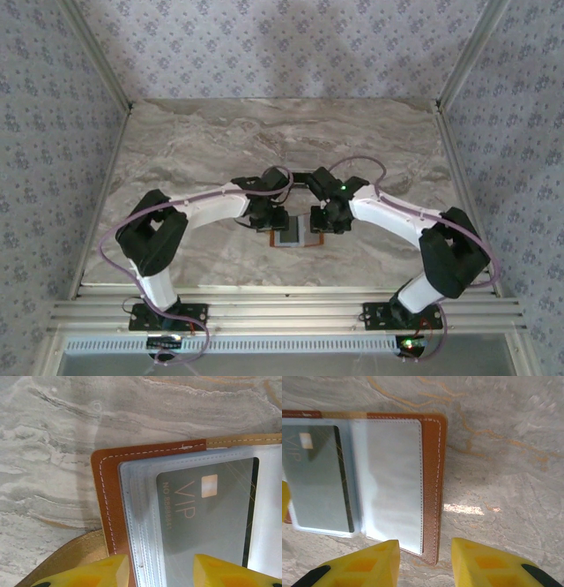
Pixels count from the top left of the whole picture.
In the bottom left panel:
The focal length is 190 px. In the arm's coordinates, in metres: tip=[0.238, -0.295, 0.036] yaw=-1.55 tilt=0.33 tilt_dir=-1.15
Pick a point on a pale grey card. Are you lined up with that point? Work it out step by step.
Pale grey card: at (204, 531)
Where the gripper would land: (156, 555)
Offset right in the picture ≈ 0.026 m
Offset up in the picture ≈ 0.011 m
Picture right, in the arm's axes = (cos(yaw), sin(yaw)) = (cos(-1.55), sin(-1.55)) = (0.021, -1.000)
Picture up, in the arm's axes = (-sin(yaw), cos(yaw)) = (1.000, 0.021)
Move = offset right · picture right + offset up · picture up = 0.026 · (0.021, -1.000) + 0.011 · (1.000, 0.021) = (0.012, -0.026) m
Target = tip + move = (0.238, -0.295) + (0.012, -0.026) = (0.250, -0.321) m
Distance to move = √(0.012² + (-0.026)²) = 0.029 m
Lined up (within 0.02 m)? 0.029 ≥ 0.02, so no
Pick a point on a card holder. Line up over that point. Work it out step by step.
Card holder: at (109, 497)
Where the gripper would land: (156, 555)
Offset right in the picture ≈ -0.020 m
Offset up in the picture ≈ 0.032 m
Picture right, in the arm's axes = (cos(yaw), sin(yaw)) = (cos(-1.55), sin(-1.55)) = (0.021, -1.000)
Picture up, in the arm's axes = (-sin(yaw), cos(yaw)) = (1.000, 0.021)
Move = offset right · picture right + offset up · picture up = -0.020 · (0.021, -1.000) + 0.032 · (1.000, 0.021) = (0.032, 0.021) m
Target = tip + move = (0.238, -0.295) + (0.032, 0.021) = (0.270, -0.274) m
Distance to move = √(0.032² + 0.021²) = 0.038 m
Lined up before moving (within 0.02 m)? 0.038 ≥ 0.02, so no
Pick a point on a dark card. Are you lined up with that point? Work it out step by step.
Dark card: at (250, 517)
Where the gripper would land: (156, 555)
Offset right in the picture ≈ 0.053 m
Offset up in the picture ≈ 0.016 m
Picture right, in the arm's axes = (cos(yaw), sin(yaw)) = (cos(-1.55), sin(-1.55)) = (0.021, -1.000)
Picture up, in the arm's axes = (-sin(yaw), cos(yaw)) = (1.000, 0.021)
Move = offset right · picture right + offset up · picture up = 0.053 · (0.021, -1.000) + 0.016 · (1.000, 0.021) = (0.017, -0.053) m
Target = tip + move = (0.238, -0.295) + (0.017, -0.053) = (0.255, -0.348) m
Distance to move = √(0.017² + (-0.053)²) = 0.056 m
Lined up (within 0.02 m)? 0.056 ≥ 0.02, so no
